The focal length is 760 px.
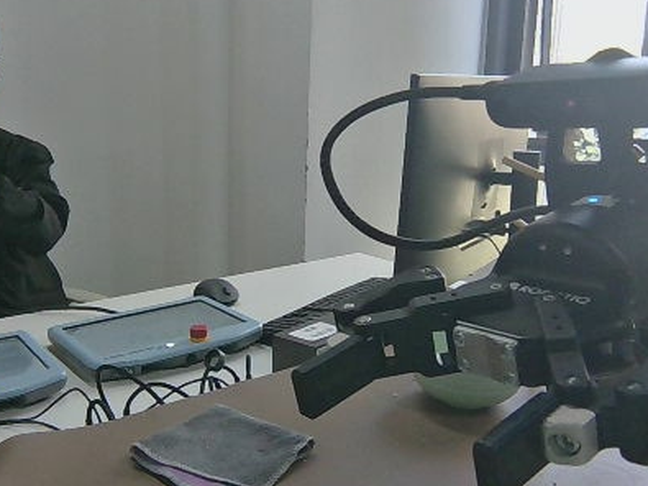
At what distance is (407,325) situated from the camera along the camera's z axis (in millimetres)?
330

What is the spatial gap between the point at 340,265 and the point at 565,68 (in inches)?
59.47

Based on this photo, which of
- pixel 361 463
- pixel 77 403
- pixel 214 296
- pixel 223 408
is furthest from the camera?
pixel 214 296

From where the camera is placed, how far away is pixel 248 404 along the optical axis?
799mm

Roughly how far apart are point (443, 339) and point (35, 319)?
3.967ft

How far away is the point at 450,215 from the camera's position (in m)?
1.180

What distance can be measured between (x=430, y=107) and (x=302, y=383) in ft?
2.648

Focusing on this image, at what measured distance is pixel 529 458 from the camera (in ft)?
0.894

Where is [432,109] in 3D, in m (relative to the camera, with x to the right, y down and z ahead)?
(0.151, -0.187, 1.076)

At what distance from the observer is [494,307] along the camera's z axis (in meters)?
0.325

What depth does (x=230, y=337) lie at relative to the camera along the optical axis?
1.223 m

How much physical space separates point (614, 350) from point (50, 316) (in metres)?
1.261

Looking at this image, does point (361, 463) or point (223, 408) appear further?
point (223, 408)

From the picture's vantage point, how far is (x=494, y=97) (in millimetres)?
356

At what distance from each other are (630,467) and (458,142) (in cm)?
59.3

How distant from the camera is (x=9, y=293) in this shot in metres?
1.668

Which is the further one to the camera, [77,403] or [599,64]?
[77,403]

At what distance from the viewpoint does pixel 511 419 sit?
0.909ft

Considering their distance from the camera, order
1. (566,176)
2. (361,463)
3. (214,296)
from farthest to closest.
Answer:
(214,296), (361,463), (566,176)

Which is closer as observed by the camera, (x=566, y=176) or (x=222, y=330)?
(x=566, y=176)

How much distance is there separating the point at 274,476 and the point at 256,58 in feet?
7.310

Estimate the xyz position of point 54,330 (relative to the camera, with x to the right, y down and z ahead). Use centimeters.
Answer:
(-44.4, 14.5, 124.2)

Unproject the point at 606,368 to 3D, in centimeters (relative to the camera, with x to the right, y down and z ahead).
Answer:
(10.6, 4.7, 29.1)
